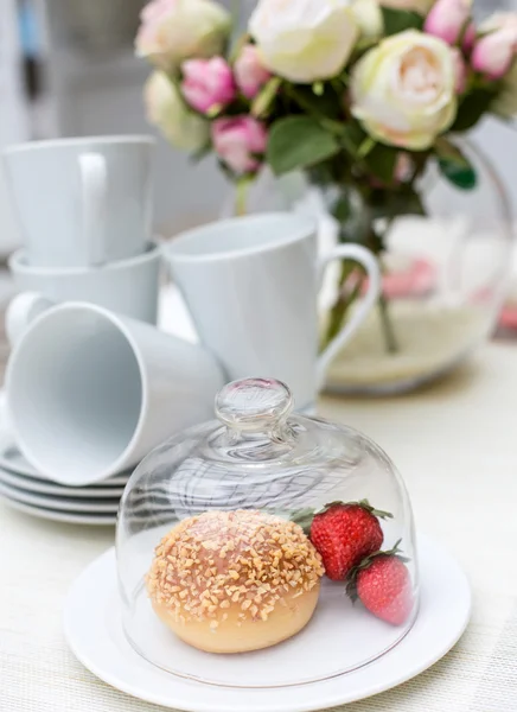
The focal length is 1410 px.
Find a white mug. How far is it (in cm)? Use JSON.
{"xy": [99, 387], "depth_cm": 74.6}
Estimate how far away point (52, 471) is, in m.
0.680
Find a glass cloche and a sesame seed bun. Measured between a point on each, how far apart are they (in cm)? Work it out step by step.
Glass cloche: pixel (266, 547), depth ~ 56.4 cm
Sesame seed bun: pixel (235, 580), depth ~ 55.8 cm
Gap in the image plane ~ 1.7 cm
Depth gap = 56.4 - 55.8 = 0.6 cm
Straight-line distance = sqrt(gap in the image plane**2 + depth gap**2) = sqrt(1.7**2 + 0.6**2) = 1.8 cm
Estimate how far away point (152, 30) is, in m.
0.833
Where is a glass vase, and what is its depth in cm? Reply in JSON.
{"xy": [426, 281], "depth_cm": 89.4}
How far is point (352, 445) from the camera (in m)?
0.613
